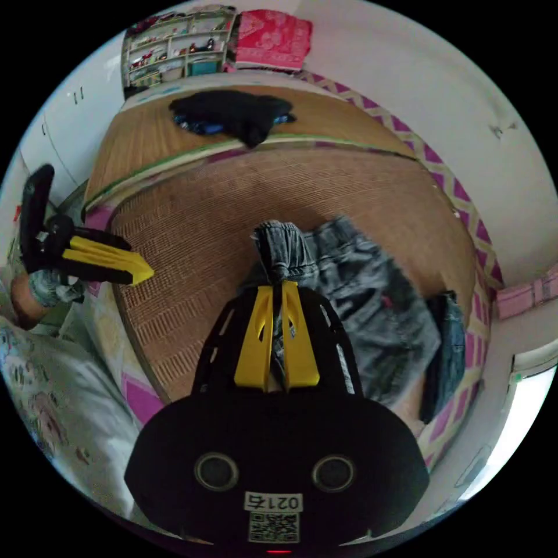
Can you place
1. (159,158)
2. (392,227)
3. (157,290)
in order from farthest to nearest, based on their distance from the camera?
(392,227), (159,158), (157,290)

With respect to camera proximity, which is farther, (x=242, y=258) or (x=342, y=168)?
(x=342, y=168)

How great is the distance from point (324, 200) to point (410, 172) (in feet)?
3.278

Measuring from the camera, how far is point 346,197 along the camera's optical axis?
43.2 centimetres

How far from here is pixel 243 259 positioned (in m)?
0.293

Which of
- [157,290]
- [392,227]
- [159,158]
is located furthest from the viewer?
[392,227]

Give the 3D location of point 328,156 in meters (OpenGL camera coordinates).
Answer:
(0.172, 0.466, -0.485)

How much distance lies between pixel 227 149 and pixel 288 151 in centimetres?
19.4

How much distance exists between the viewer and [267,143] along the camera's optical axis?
1.377 feet

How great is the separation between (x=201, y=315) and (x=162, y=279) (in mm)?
97

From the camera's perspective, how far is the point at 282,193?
36.6 cm

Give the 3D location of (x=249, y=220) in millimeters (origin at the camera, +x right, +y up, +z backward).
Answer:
(-65, 130, -322)

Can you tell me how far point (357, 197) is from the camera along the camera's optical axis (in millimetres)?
449

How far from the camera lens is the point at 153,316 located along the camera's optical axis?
0.225 meters

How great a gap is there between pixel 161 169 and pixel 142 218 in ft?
0.583

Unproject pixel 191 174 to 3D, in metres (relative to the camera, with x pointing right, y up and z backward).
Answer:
(-0.223, 0.270, -0.323)

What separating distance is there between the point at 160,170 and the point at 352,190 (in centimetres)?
57.3

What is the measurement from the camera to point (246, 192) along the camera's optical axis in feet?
1.122

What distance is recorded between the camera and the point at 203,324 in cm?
24.5

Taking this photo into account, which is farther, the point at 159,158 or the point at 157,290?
the point at 159,158

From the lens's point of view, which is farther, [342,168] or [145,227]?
[342,168]

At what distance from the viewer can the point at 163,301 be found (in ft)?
0.775

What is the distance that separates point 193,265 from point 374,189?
0.643 m
